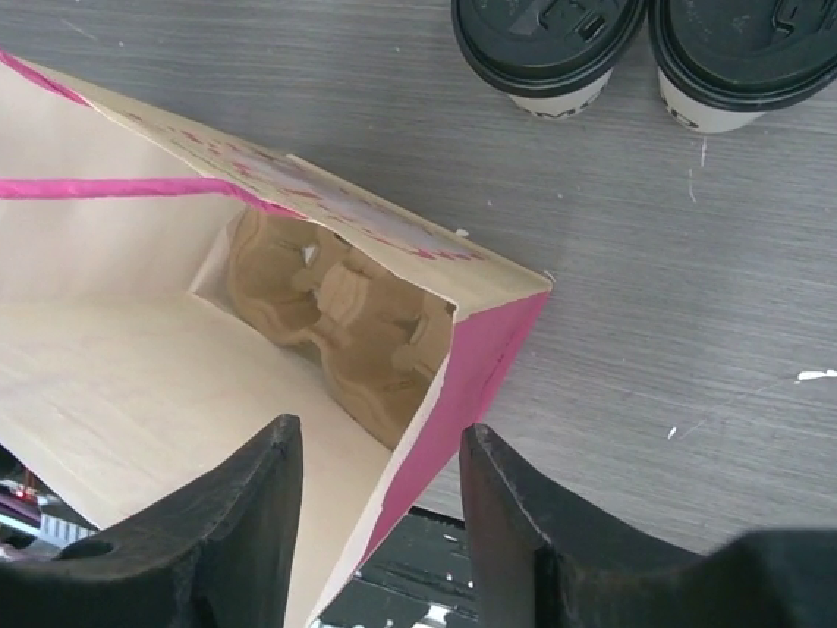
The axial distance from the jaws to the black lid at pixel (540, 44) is 21 cm.
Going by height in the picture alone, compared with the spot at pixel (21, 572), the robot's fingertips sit higher.
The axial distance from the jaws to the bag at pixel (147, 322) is 16 cm.
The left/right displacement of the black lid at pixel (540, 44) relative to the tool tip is 7 cm right.
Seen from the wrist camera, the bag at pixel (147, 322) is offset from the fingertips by 13 cm left.
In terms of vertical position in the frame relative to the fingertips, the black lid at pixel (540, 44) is further up.
